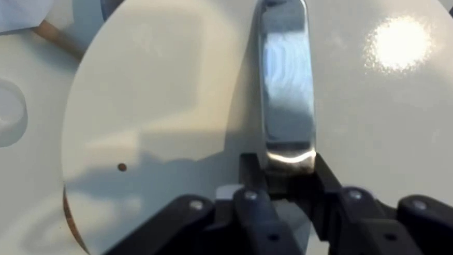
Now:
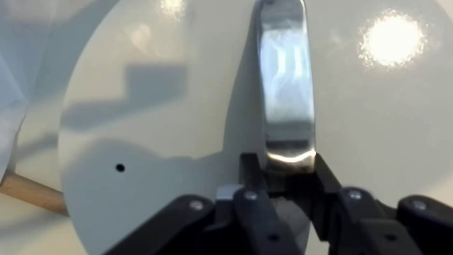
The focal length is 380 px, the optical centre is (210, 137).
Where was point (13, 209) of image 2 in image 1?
[42, 52]
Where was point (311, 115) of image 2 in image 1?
moved
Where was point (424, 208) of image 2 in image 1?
on the gripper
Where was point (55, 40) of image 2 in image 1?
out of view
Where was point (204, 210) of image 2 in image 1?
on the gripper
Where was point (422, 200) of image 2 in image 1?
on the gripper
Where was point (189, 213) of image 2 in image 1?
on the gripper
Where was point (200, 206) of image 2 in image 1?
on the gripper
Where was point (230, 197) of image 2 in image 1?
on the gripper
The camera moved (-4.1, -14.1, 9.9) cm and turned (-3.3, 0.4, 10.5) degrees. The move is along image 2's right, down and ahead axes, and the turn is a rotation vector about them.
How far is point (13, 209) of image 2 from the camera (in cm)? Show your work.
Same point in image 1: (42, 52)
Lens distortion: small
With the camera's turn undone = (42, 52) rotated by (3.3, -0.4, -10.5) degrees = (22, 62)
Shift in y = 62 - 209 = -147 px
Pixels from centre = 62 - 137 = -75 px
Depth = (focal length * move down - pixels from centre * move ahead) / shift = (380 * (-14.1) - (-75) * 9.9) / (-147) = (-5358 - (-742.5)) / (-147) = -4615.5 / (-147) = 31.4 cm
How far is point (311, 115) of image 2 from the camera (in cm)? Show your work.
Same point in image 1: it moved, so can't triangulate
Depth by eye: about 15.5 cm
